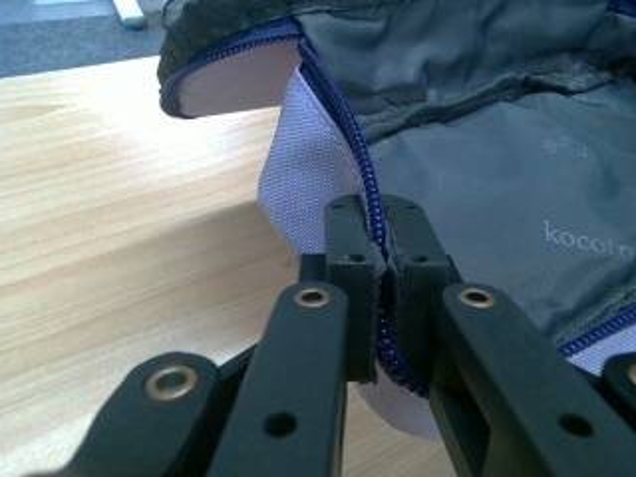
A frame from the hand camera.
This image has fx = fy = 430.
When pixel column 120, row 251 and pixel column 406, row 320 are compared by distance to the camera, the closer is pixel column 406, row 320.
Pixel column 104, row 203 has a depth from the camera of 0.257 metres.
The actual distance between pixel column 406, row 320 and pixel column 104, row 203 is close to 0.226 metres.
